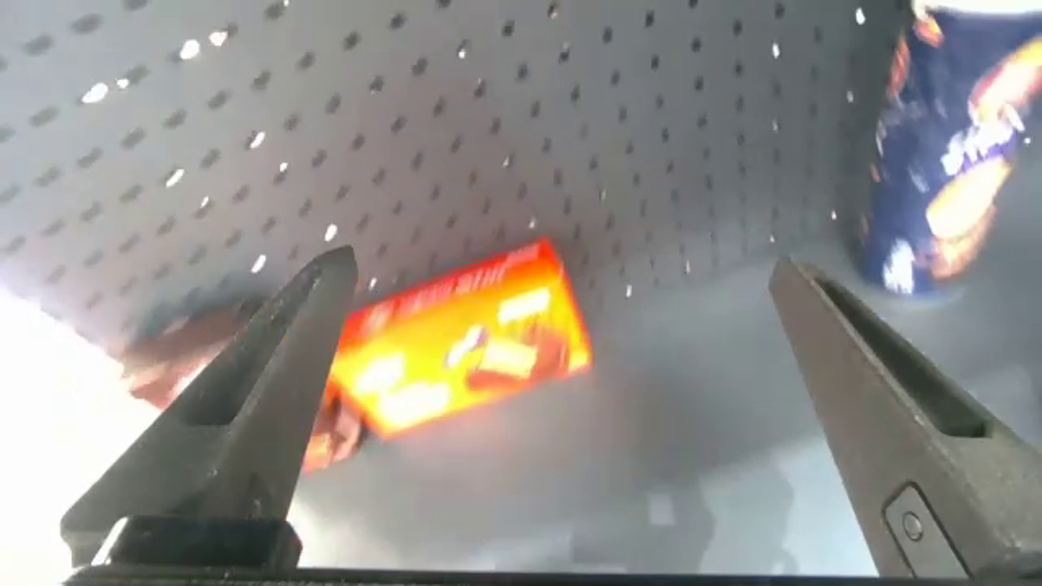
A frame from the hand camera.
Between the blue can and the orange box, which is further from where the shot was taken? The orange box
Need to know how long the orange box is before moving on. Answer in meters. 0.162 m
